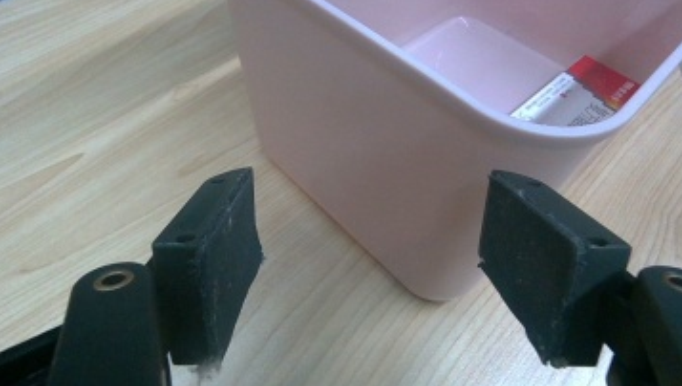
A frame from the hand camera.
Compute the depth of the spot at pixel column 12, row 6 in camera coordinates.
~32.3cm.

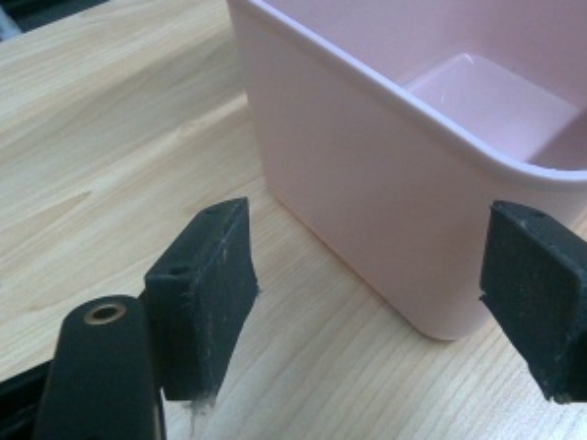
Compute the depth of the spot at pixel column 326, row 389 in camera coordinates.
~19.2cm.

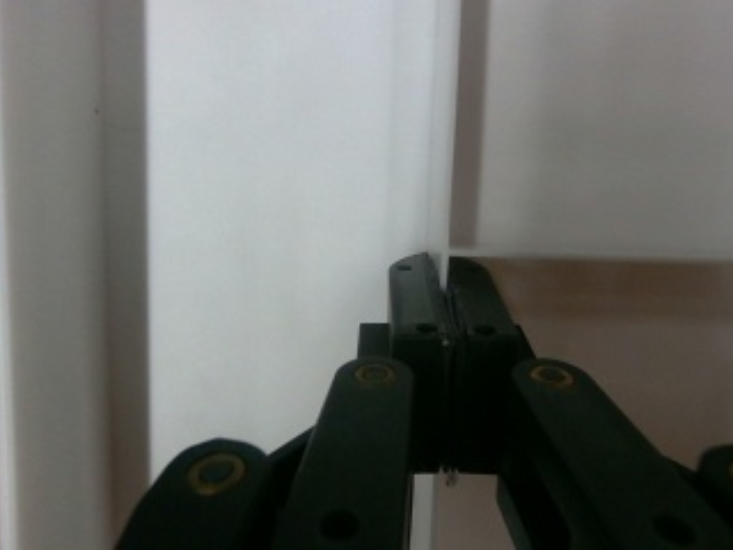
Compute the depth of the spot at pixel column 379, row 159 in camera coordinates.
~19.5cm.

